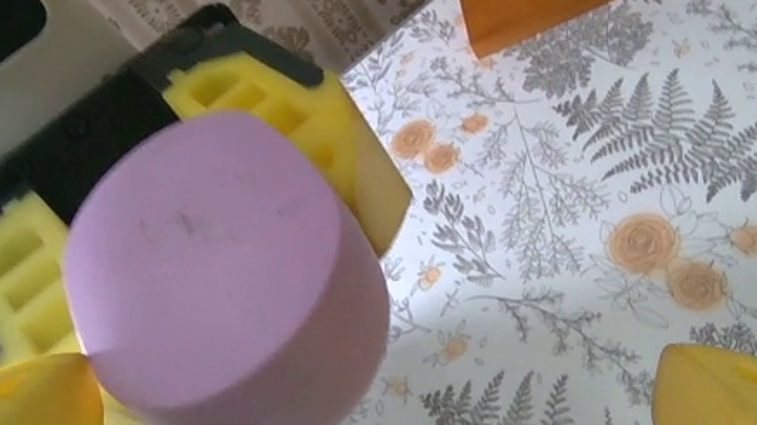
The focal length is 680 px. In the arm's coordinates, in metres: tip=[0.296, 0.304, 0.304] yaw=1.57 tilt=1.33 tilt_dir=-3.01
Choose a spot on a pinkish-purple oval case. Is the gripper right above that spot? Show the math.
Pinkish-purple oval case: at (227, 288)
Where the gripper would land: (377, 382)
Offset right in the picture ≈ -0.010 m
Offset up in the picture ≈ 0.005 m
Picture right, in the arm's axes = (cos(yaw), sin(yaw)) = (cos(1.57), sin(1.57)) = (0.001, 1.000)
Picture up, in the arm's axes = (-sin(yaw), cos(yaw)) = (-1.000, 0.001)
Move = offset right · picture right + offset up · picture up = -0.010 · (0.001, 1.000) + 0.005 · (-1.000, 0.001) = (-0.005, -0.010) m
New position = tip + move = (0.296, 0.304) + (-0.005, -0.010) = (0.291, 0.294) m
Distance to move = √((-0.005)² + (-0.010)²) = 0.011 m
Lined up (within 0.02 m)? 0.011 < 0.02, so yes
